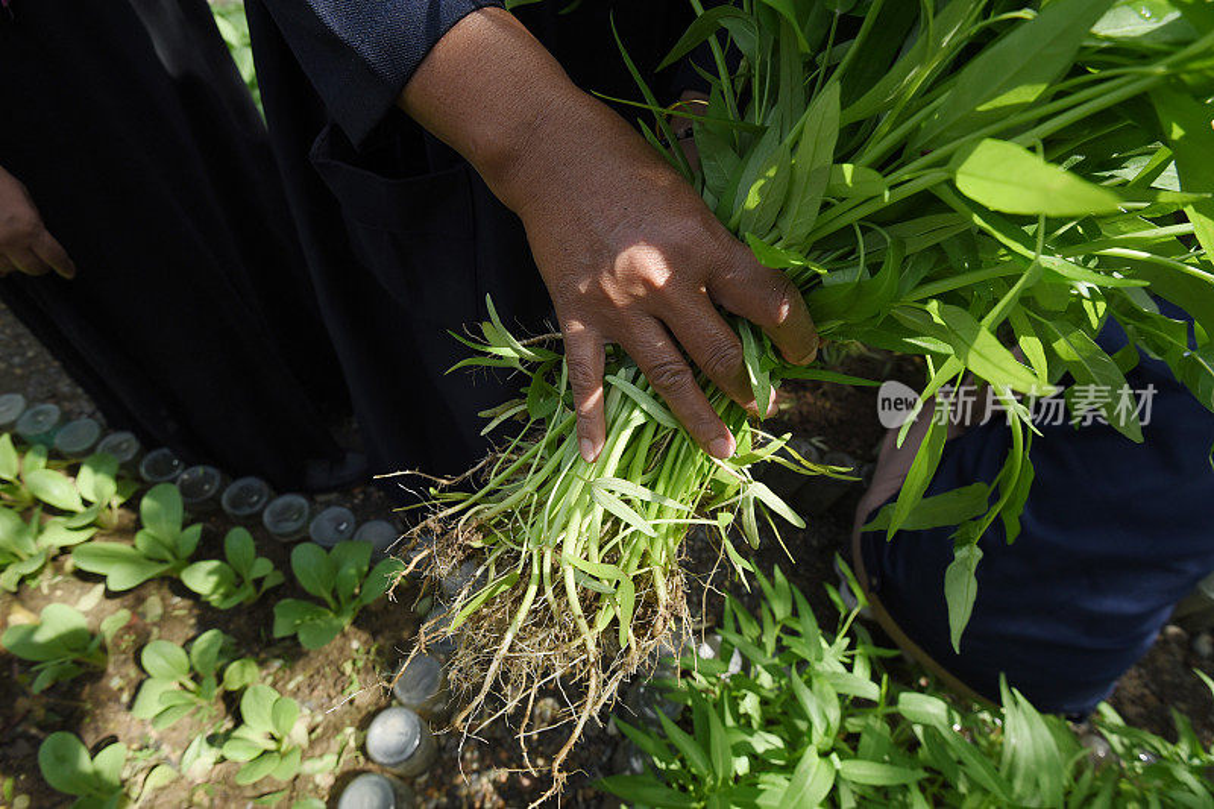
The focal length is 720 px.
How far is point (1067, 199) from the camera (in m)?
0.39
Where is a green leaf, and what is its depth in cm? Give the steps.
Location: (1026, 182)
Opposite edges: (952, 164), (1119, 208)
Size in pixels = √((1119 - 952)² + (208 - 164)²) = 173 px
True size ≈ 9.5 cm
Distance from the camera = focal length × true size / size in pixels = 720 × 9.5 / 173 = 39.5 cm
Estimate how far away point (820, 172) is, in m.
0.53
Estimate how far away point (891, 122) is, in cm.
53.5
